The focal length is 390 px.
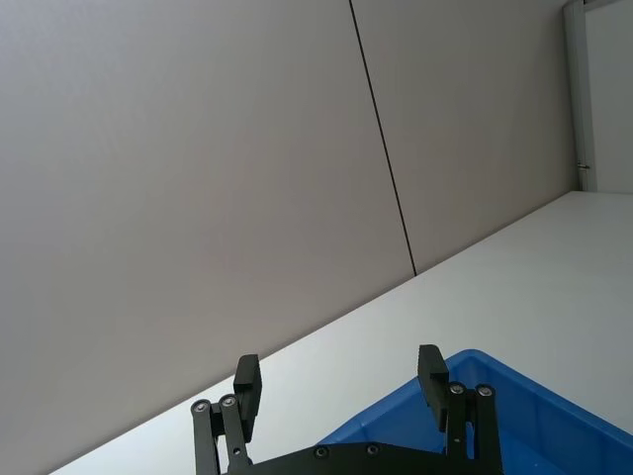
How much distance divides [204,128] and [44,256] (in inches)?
8.91

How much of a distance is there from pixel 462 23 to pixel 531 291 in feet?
1.395

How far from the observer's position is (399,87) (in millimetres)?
586

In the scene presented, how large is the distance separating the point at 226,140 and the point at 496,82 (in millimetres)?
476

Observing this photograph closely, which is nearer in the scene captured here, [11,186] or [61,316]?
[11,186]

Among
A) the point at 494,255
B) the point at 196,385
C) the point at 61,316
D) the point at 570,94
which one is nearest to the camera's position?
the point at 61,316

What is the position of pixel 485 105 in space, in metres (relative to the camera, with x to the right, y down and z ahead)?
(0.285, -0.216, 0.662)

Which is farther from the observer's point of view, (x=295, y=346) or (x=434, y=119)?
(x=434, y=119)

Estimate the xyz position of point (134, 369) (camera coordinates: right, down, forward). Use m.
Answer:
(-0.226, 0.169, 0.476)

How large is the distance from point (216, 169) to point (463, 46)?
1.457 feet

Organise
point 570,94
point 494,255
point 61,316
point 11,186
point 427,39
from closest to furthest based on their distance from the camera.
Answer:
point 11,186 < point 61,316 < point 427,39 < point 494,255 < point 570,94

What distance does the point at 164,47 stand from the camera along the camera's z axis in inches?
17.43

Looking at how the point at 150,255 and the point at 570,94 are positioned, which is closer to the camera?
the point at 150,255

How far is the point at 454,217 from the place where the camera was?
676 mm

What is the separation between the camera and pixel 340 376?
1.535ft

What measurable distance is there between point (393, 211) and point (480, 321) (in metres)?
0.210

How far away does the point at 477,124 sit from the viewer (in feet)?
2.170

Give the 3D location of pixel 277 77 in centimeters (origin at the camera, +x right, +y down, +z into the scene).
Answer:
(-5.3, -20.0, 50.5)

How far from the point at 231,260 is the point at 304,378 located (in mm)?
175

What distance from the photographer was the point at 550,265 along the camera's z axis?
1.865 ft

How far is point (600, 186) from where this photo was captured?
726 millimetres

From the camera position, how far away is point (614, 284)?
48.7 centimetres

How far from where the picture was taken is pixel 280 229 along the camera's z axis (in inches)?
21.12
